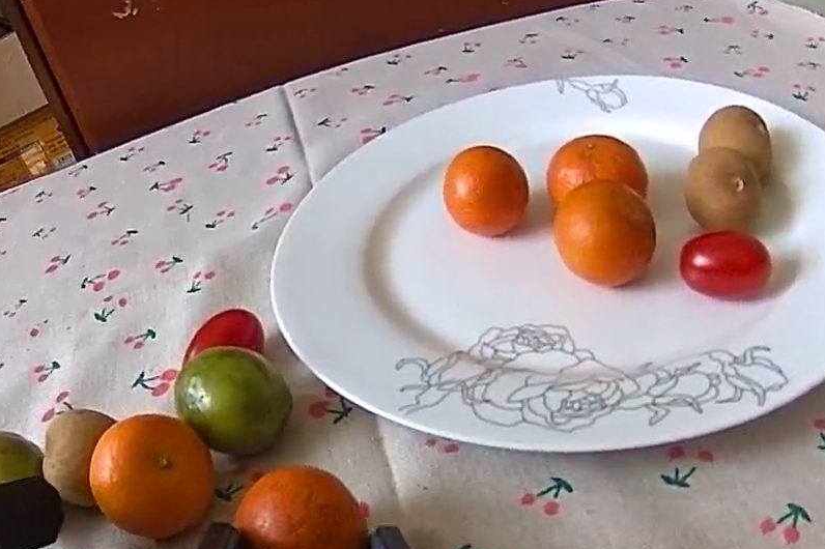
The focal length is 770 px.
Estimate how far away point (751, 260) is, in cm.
18.1
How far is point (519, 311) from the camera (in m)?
0.218
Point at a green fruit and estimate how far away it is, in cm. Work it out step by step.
Location: (232, 397)
Opposite edges: (193, 358), (276, 441)
Size in pixels = √((276 - 193)² + (441 - 358)²) = 117 px
True size ≈ 3.1 cm
Distance from the camera = focal length × true size / size in pixels = 770 × 3.1 / 117 = 20.4 cm
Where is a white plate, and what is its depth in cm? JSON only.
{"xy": [462, 336], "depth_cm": 21.7}
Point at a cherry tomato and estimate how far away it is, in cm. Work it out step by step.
Location: (237, 322)
Opposite edges: (191, 339), (263, 328)
Size in pixels = √((263 - 191)² + (339 - 328)²) = 73 px
True size ≈ 2.2 cm
Distance from the camera = focal length × true size / size in pixels = 770 × 2.2 / 73 = 23.2 cm
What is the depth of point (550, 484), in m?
0.174
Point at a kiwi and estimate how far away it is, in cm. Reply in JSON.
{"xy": [721, 181], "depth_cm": 20.2}
